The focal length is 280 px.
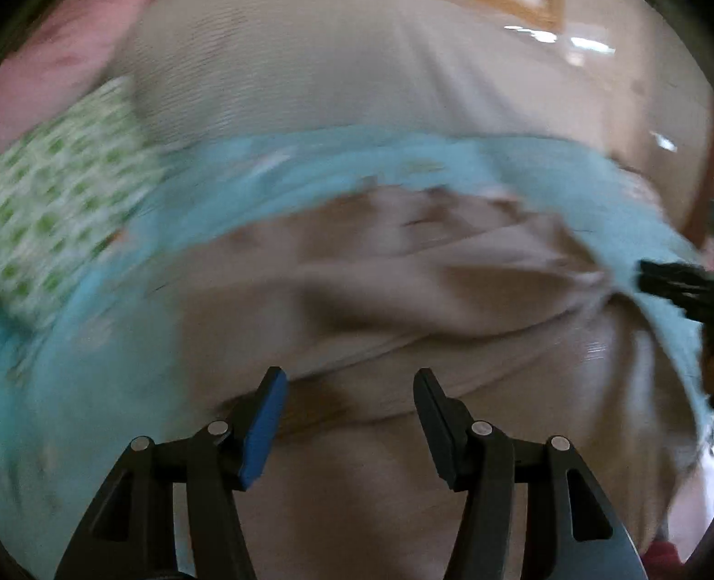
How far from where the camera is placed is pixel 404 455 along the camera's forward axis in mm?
141

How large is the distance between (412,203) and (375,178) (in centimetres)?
8.1

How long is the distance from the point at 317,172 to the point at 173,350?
27.6cm

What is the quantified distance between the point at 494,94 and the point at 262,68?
1.559ft

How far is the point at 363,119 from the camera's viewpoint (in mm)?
457

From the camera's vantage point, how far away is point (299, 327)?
0.630 ft

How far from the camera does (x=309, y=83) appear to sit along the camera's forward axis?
1.269 feet

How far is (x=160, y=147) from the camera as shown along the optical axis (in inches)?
14.39

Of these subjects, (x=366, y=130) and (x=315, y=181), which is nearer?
(x=315, y=181)

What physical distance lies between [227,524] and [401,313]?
165mm

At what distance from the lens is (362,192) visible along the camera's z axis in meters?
0.287

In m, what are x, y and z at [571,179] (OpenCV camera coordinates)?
(0.436, -0.229, 0.417)

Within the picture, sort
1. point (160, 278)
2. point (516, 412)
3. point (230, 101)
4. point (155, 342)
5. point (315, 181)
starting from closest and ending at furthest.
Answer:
1. point (516, 412)
2. point (155, 342)
3. point (160, 278)
4. point (315, 181)
5. point (230, 101)

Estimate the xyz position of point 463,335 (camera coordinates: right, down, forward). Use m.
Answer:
(0.077, 0.032, 0.191)

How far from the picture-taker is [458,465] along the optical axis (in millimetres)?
64

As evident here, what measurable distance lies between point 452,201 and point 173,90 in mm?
484

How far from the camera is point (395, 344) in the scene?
0.187 m

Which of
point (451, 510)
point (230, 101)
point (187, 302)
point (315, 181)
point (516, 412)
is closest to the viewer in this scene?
point (451, 510)

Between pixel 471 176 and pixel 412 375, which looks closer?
pixel 412 375

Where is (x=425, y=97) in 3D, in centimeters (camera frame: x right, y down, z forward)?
(13.5, -37.6, 44.4)

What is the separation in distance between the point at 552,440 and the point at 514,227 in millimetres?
294

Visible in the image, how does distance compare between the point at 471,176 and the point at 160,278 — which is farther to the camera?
the point at 471,176

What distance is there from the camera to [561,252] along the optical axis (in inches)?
10.84
